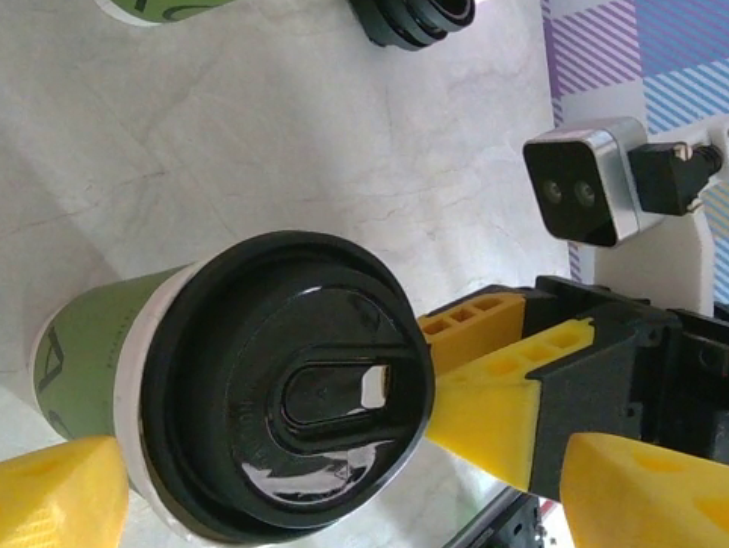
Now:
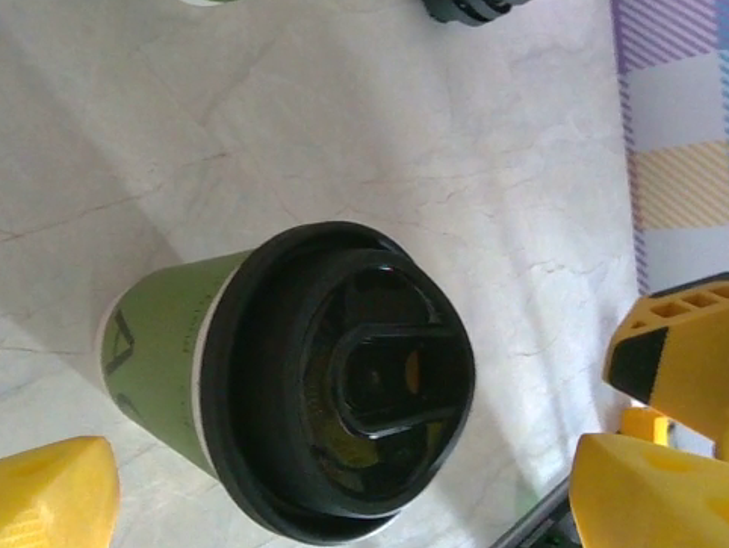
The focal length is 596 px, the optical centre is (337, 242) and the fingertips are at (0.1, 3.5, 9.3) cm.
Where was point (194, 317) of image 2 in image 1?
[119, 332]
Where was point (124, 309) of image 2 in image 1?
[57, 326]
